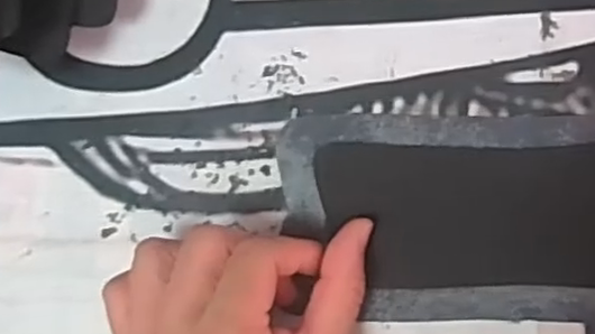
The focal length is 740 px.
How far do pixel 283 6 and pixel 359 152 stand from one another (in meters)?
0.082

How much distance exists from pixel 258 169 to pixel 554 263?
148mm

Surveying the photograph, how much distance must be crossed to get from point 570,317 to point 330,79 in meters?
0.161

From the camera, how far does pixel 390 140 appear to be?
1.152ft

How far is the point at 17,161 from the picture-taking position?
38.4 cm

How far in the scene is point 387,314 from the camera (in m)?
0.350

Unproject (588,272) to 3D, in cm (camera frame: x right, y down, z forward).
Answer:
(13.6, 5.0, 33.6)

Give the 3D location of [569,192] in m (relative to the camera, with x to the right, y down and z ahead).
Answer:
(0.128, 0.012, 0.338)

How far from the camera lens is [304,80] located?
0.361 meters

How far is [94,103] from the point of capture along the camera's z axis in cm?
37.6

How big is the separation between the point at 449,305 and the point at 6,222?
22.4cm

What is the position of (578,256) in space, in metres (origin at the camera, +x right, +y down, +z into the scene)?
(0.132, 0.042, 0.337)

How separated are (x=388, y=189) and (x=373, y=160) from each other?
0.62 inches

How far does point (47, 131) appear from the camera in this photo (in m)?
0.381

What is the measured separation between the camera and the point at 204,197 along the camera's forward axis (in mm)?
368

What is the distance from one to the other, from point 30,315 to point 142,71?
134 mm

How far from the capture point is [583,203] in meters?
0.337

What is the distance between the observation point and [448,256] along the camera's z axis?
0.348 metres
